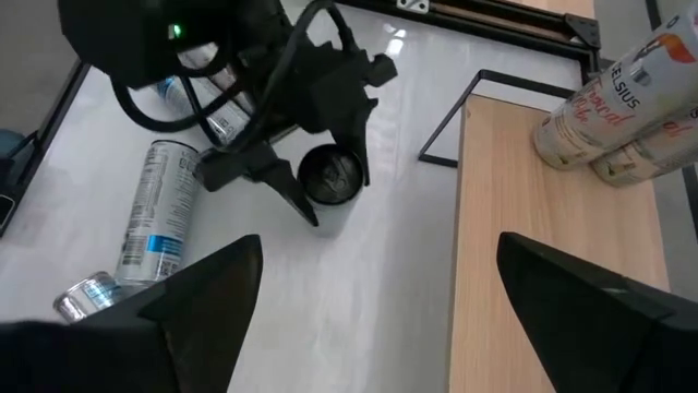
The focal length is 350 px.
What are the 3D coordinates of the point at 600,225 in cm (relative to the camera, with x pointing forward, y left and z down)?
(32.1, -23.0, 2.8)

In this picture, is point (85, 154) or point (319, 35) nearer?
point (85, 154)

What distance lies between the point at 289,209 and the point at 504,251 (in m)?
0.356

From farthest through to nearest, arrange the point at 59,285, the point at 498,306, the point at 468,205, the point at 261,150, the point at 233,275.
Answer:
1. the point at 59,285
2. the point at 468,205
3. the point at 498,306
4. the point at 261,150
5. the point at 233,275

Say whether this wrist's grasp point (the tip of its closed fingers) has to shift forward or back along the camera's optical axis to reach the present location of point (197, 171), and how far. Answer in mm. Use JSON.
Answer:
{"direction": "forward", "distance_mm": 127}

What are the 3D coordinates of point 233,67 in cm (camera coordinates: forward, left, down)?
(25.1, 8.1, -9.1)

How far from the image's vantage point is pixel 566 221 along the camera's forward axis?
0.318 metres

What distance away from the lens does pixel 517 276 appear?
9.8 centimetres

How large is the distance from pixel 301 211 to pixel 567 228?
0.237m

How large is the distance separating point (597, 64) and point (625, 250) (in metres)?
0.392

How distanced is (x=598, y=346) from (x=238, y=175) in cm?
21.9

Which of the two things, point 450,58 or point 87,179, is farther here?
point 450,58

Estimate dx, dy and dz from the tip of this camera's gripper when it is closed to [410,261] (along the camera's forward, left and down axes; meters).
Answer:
(0.330, -0.066, 0.063)

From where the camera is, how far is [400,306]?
1.374ft

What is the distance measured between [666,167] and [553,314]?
306mm

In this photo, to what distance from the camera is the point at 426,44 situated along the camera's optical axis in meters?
0.559

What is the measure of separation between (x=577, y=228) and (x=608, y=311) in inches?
11.54

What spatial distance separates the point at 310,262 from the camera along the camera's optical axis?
16.63 inches

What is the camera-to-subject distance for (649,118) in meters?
0.244

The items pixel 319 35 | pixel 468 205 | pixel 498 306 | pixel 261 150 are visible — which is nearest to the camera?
pixel 261 150

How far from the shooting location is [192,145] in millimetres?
446

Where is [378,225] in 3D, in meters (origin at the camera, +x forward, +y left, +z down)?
(0.449, -0.039, 0.038)

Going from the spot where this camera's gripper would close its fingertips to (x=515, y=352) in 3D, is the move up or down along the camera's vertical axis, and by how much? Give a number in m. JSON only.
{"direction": "down", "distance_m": 0.103}

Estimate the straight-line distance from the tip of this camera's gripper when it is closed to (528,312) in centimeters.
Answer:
4.2

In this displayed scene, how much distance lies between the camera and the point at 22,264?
0.381 m

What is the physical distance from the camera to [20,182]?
15.80 inches
